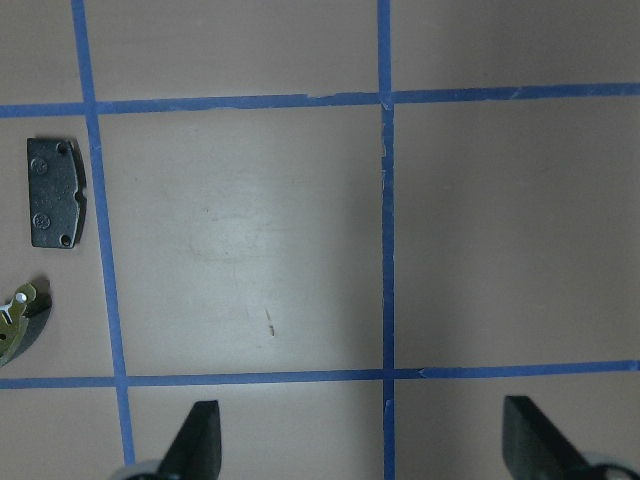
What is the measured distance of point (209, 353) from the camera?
0.414 meters

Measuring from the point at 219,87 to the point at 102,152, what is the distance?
11.1cm

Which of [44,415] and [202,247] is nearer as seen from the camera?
[202,247]

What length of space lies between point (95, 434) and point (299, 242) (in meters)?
0.264

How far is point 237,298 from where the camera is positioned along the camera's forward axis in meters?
0.405

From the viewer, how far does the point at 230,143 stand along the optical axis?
38.0cm

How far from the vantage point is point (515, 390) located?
42.0 centimetres

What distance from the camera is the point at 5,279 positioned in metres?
0.401

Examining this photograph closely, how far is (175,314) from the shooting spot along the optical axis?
40.8 centimetres

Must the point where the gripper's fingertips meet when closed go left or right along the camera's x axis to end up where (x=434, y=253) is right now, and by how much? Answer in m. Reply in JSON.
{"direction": "right", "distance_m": 0.083}

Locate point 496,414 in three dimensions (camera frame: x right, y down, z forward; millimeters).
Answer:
(159, 158, 424)

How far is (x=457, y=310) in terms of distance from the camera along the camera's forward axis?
406 millimetres

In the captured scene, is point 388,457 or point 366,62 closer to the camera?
point 366,62

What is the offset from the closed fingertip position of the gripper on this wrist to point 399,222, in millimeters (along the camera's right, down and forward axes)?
(53, -74, 231)

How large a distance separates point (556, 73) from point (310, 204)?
0.729 ft

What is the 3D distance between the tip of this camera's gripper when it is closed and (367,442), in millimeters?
300

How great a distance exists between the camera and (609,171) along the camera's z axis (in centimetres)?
38.2

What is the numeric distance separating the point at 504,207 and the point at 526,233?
3.0 centimetres

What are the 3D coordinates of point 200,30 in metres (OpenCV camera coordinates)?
(-0.096, -0.166, 0.364)

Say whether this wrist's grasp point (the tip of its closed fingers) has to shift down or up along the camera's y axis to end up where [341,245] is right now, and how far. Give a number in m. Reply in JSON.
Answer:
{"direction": "up", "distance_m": 0.054}

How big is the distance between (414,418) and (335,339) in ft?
0.347

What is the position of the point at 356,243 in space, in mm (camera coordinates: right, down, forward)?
(29, 1, 395)

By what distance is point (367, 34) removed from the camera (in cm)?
36.4

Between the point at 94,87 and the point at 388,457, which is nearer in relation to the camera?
the point at 94,87

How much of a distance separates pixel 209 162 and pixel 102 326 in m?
0.175
